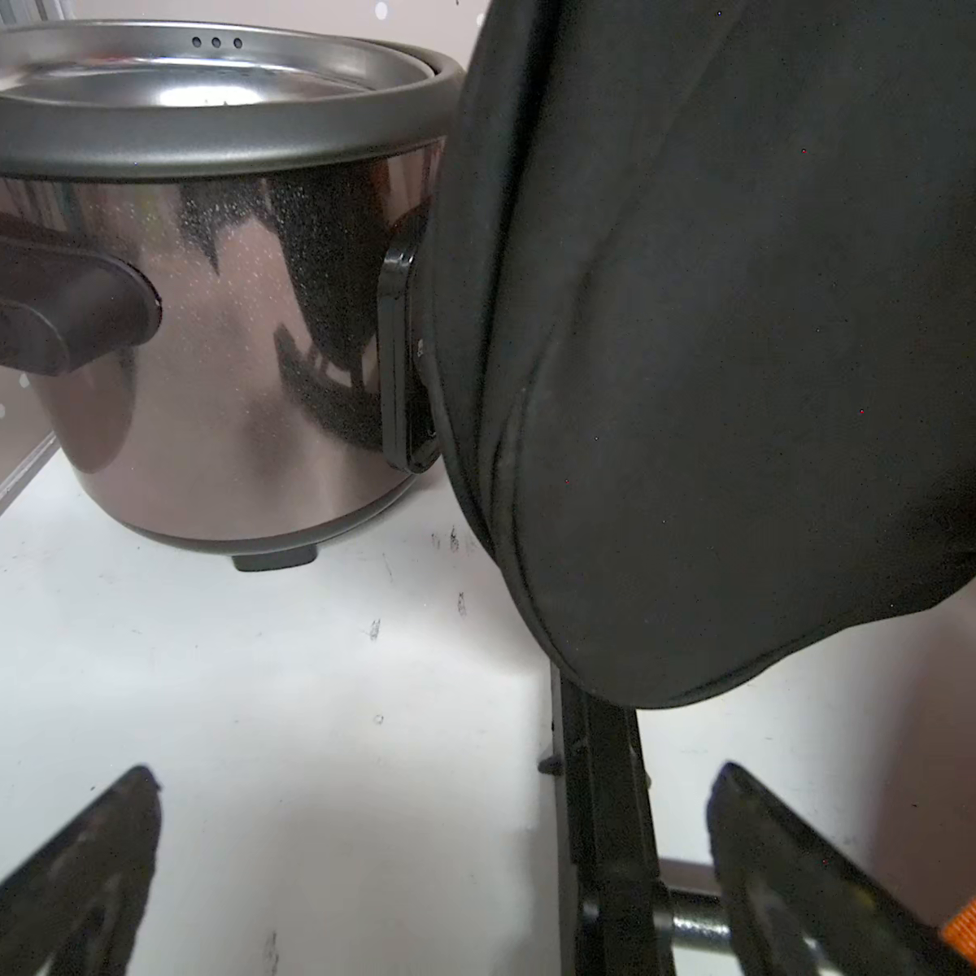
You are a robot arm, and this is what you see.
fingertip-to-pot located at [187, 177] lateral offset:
Left 6.2 centimeters
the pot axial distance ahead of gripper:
9.5 centimeters
